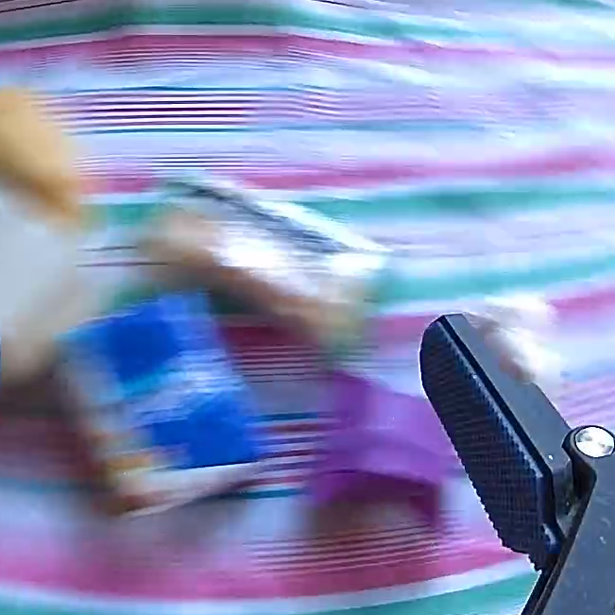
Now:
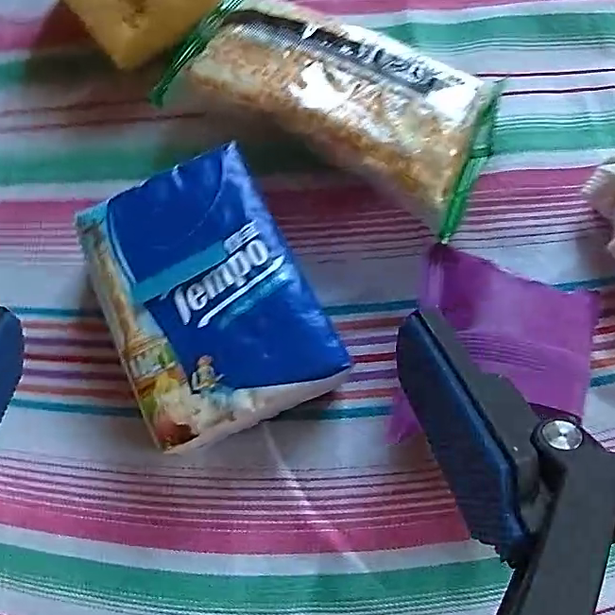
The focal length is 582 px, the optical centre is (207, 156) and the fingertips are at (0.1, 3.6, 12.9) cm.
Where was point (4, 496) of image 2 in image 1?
out of view
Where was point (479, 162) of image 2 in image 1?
[371, 310]
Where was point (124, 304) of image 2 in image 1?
[87, 405]
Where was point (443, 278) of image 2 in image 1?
[340, 394]
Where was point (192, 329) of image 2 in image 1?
[152, 424]
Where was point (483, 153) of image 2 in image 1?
[375, 303]
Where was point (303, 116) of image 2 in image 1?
[230, 272]
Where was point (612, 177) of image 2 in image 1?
[478, 319]
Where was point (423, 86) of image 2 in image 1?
[328, 252]
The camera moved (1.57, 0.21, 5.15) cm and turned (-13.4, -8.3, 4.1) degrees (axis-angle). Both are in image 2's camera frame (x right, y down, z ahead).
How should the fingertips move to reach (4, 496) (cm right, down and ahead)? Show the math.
Same point in image 1: out of view, so can't triangulate
Depth by eye ≈ 14.7 cm
Right of the camera ≈ -6.2 cm
Down from the camera ≈ 10.3 cm
Offset = (right, down, depth) − fingertips = (-6.2, 10.3, 14.7) − (0.1, 3.6, 12.9) = (-6.3, 6.7, 1.8) cm
Between the fingers? no
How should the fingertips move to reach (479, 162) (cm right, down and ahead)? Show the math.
Same point in image 1: (371, 310)
Lens distortion: too large to triangulate
Depth by eye ≈ 15.2 cm
Right of the camera ≈ 7.7 cm
Down from the camera ≈ 0.2 cm
Offset = (right, down, depth) − fingertips = (7.7, 0.2, 15.2) − (0.1, 3.6, 12.9) = (7.6, -3.4, 2.3) cm
Between the fingers? no
